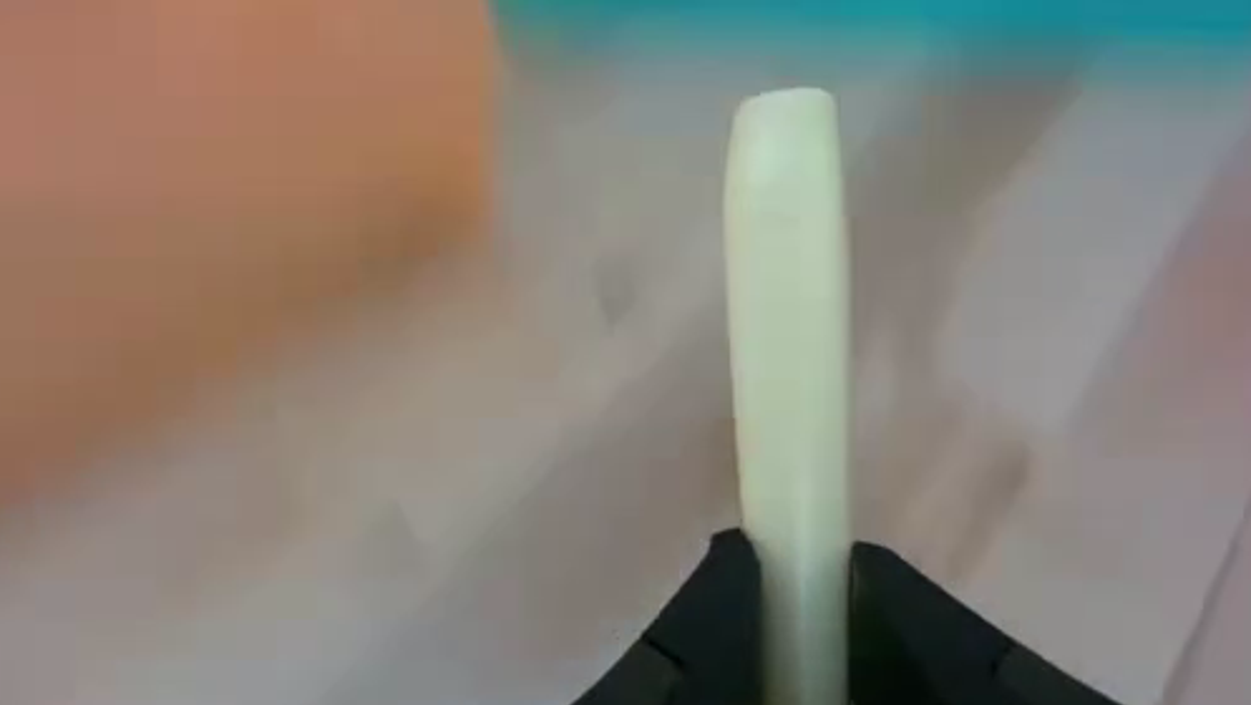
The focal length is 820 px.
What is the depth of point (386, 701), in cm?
14.5
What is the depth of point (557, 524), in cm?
16.2
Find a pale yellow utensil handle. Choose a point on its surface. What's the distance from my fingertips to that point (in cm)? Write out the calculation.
Where the fingertips would meet: at (803, 578), depth ≈ 11.0 cm
Pale yellow utensil handle: at (791, 406), depth ≈ 9.2 cm
Forward = object depth − fingertip depth = 9.2 − 11.0 = -1.8 cm
Right of the fingertips ≈ -0.3 cm
Down from the fingertips ≈ -2.2 cm
Total distance = √(forward² + right² + down²) = √((-1.8)² + (-0.3)² + (-2.2)²) = 2.9 cm
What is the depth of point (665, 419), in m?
0.174
